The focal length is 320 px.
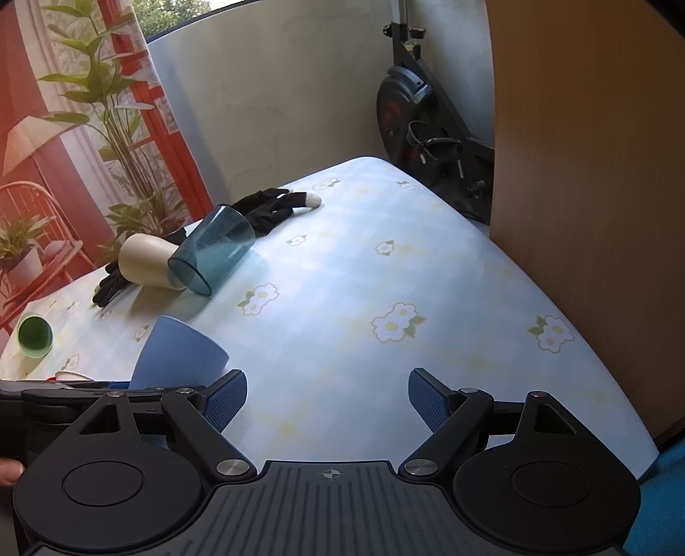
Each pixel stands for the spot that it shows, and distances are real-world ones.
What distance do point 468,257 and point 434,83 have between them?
800 millimetres

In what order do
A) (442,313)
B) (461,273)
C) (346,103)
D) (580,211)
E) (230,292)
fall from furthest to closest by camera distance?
(346,103), (230,292), (461,273), (442,313), (580,211)

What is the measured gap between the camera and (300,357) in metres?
0.268

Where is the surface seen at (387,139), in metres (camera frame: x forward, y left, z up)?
(1.226, -0.240, 0.674)

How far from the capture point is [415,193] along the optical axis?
0.416 metres

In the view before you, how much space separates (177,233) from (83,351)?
0.804 feet

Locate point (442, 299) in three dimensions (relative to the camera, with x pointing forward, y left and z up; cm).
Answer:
(27.5, -10.0, -0.1)

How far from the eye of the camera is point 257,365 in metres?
0.273

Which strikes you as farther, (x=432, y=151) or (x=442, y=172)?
(x=442, y=172)

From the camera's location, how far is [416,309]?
27.4 cm

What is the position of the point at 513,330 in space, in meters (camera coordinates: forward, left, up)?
(0.233, -0.151, -0.027)

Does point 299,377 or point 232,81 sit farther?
point 232,81

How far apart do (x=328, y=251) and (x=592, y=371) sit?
295 mm

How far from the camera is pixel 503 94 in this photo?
0.217 meters

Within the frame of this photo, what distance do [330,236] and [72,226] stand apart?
94.8 centimetres

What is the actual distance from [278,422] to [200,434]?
17.3cm

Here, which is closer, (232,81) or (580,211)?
(580,211)

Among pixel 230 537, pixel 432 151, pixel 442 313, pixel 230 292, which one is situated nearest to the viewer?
pixel 230 537

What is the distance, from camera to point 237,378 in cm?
12.3

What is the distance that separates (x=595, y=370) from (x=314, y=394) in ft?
0.753

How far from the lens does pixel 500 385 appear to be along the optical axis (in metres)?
0.204

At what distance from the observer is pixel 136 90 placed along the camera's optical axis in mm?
742

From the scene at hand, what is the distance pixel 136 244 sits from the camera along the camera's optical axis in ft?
1.202
